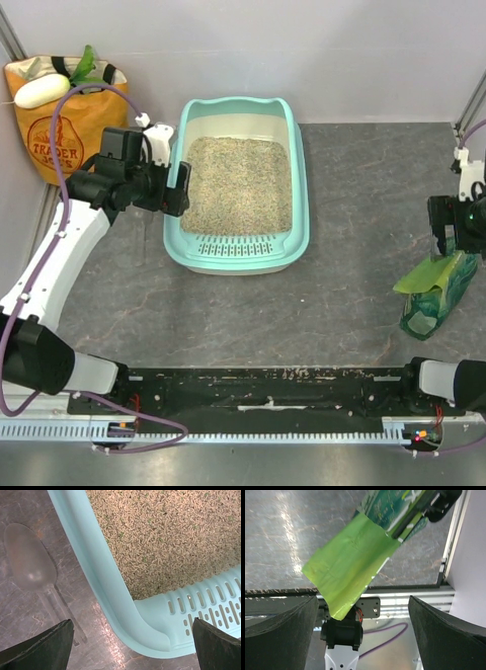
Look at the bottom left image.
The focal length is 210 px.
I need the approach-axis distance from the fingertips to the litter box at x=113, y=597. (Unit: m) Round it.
Roughly 0.07 metres ahead of the tips.
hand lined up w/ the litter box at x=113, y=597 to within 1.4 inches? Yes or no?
No.
